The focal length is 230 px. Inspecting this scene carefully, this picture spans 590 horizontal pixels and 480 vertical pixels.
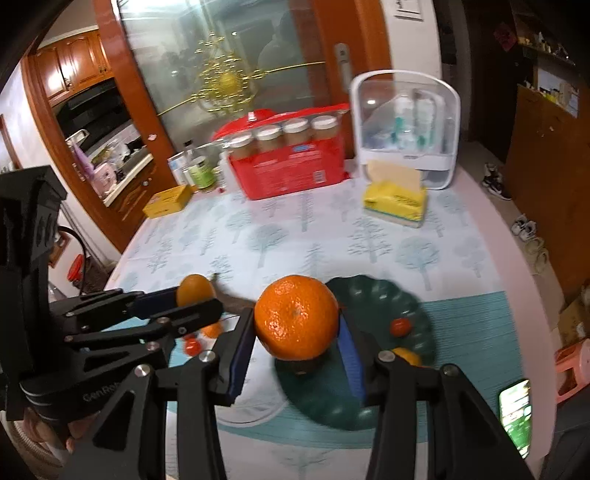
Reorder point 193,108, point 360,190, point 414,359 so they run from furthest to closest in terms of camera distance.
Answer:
point 193,108 > point 360,190 > point 414,359

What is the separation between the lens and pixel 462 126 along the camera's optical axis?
6.692ft

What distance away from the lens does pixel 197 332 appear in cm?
37.6

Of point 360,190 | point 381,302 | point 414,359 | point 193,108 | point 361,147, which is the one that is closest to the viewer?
point 414,359

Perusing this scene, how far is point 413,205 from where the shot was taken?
0.401 m

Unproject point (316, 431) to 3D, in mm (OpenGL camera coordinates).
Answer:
(28, -242, -238)

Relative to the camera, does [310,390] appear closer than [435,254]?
Yes

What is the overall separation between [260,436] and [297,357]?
260 mm

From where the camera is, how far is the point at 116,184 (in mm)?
1163

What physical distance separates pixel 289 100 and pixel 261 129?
0.758ft

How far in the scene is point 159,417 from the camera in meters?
0.052

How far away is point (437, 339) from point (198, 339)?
0.405m

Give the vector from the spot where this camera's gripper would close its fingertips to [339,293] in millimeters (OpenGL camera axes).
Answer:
(69, -27, -227)

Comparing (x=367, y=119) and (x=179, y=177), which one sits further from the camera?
(x=179, y=177)

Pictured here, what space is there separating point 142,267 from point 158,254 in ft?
0.212

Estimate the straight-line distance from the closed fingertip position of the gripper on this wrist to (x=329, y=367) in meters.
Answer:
0.211

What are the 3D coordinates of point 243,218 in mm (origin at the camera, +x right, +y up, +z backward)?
(-134, 93, -568)

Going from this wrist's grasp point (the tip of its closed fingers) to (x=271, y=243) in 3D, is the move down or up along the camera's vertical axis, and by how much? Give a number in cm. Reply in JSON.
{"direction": "up", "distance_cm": 5.9}

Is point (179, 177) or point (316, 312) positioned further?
point (179, 177)

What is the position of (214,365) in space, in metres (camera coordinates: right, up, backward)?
(-0.030, -0.041, -0.072)

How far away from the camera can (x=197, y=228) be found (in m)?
0.588

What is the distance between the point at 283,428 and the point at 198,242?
0.466 meters

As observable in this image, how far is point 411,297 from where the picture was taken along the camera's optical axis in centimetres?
31.0

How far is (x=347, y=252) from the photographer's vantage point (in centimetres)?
42.6

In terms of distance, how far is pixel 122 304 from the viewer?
12.5cm

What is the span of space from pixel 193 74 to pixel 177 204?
445mm

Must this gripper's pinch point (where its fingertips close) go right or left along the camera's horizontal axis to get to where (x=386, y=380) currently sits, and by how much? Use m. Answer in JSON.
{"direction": "right", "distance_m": 0.031}
